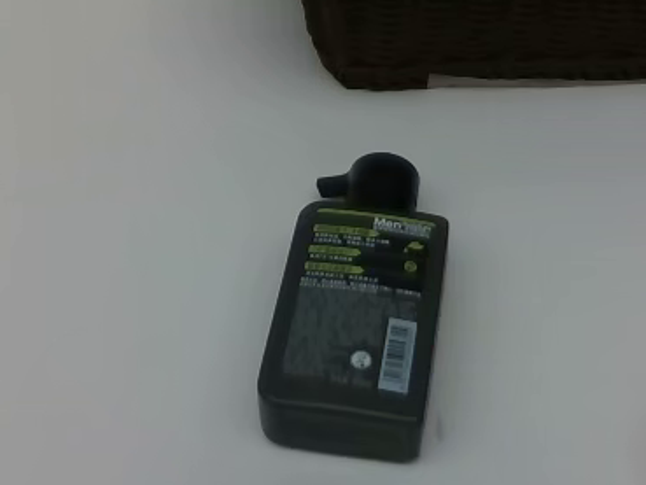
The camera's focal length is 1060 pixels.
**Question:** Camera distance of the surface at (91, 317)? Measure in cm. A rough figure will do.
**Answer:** Depth: 44 cm.

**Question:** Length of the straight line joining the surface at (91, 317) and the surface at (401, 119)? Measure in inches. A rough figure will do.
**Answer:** Estimated: 7 in.

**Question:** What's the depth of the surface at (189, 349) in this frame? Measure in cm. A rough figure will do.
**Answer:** That's 43 cm.

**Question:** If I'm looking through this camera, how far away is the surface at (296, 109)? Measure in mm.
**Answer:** Somewhere near 521 mm.

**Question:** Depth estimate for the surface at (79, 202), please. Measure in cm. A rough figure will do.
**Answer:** I'd estimate 48 cm.

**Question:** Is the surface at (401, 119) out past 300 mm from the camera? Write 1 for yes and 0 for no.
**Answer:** 1

